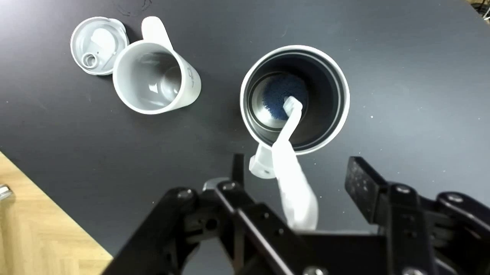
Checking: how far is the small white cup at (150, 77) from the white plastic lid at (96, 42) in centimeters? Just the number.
11.2
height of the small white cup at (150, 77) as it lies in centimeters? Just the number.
12.5
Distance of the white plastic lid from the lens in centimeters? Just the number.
43.4
